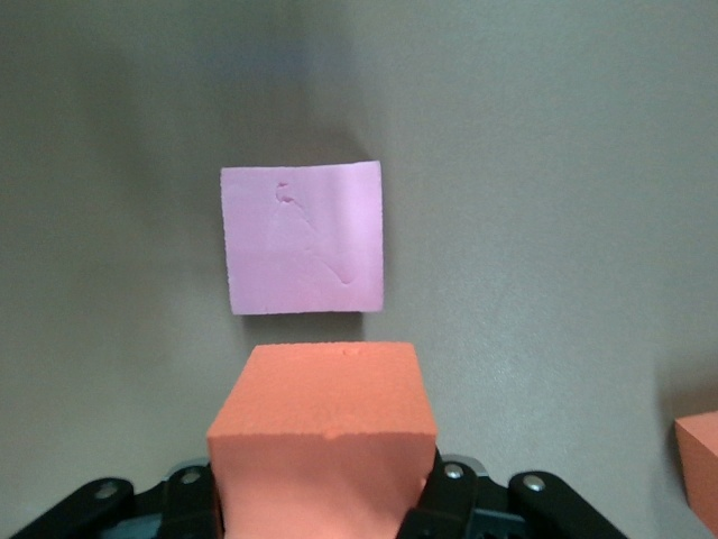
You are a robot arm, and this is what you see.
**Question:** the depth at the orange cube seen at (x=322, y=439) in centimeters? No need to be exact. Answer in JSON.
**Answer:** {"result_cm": 11}

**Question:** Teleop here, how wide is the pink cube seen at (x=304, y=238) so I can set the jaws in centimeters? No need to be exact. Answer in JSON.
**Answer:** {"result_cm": 6}

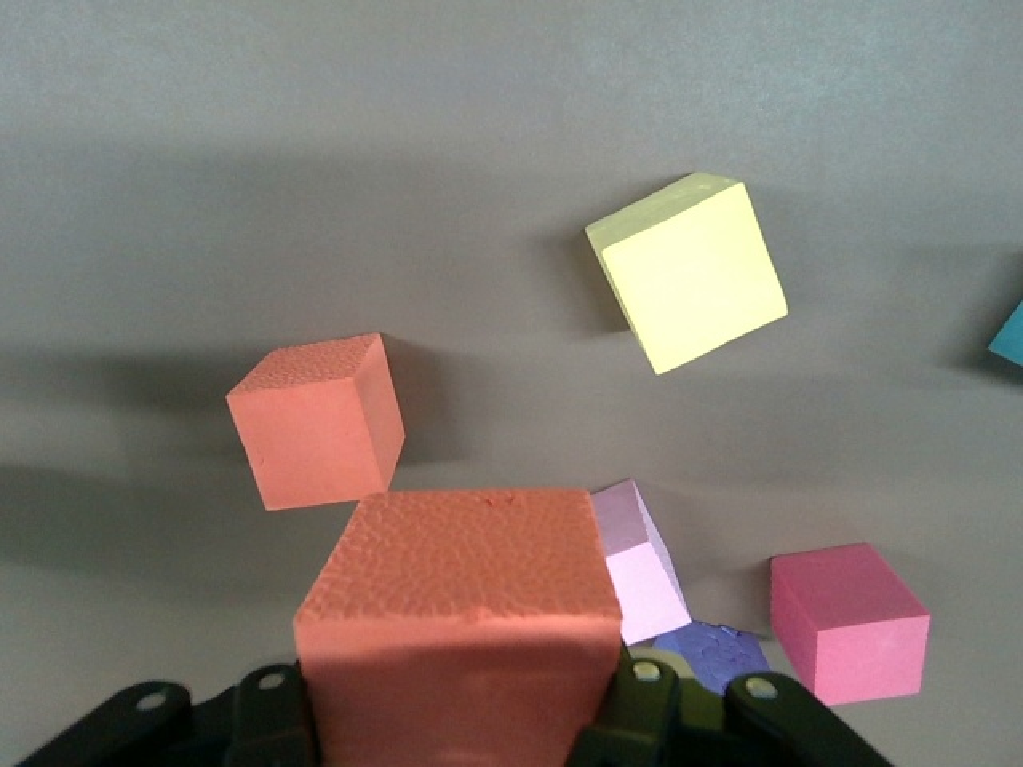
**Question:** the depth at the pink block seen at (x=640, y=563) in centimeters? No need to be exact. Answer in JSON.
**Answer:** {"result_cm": 31}

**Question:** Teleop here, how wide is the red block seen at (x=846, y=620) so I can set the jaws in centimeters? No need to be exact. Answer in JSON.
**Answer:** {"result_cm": 9}

